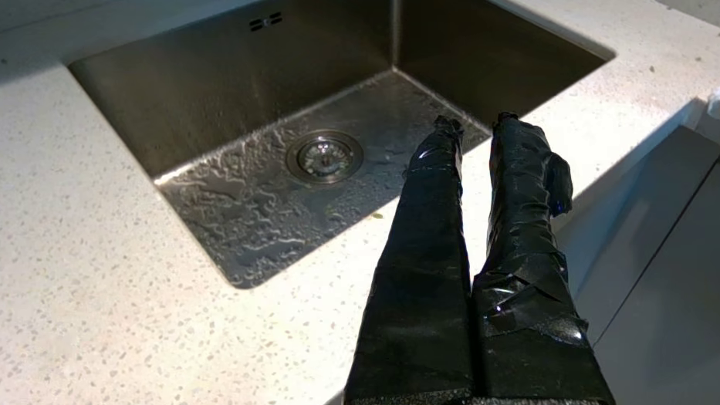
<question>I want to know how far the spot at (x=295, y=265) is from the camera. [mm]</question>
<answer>371 millimeters</answer>
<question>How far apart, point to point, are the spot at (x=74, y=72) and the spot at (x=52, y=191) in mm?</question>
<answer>211 millimeters</answer>
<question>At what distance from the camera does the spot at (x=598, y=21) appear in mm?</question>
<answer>608 millimeters</answer>
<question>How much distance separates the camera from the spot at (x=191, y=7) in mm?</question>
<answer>649 millimeters</answer>
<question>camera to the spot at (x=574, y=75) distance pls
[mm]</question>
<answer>616 millimeters</answer>
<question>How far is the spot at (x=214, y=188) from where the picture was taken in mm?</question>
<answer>727 millimeters</answer>
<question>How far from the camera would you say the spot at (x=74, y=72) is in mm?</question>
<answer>579 millimeters</answer>
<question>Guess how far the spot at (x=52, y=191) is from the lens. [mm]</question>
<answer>430 millimeters</answer>
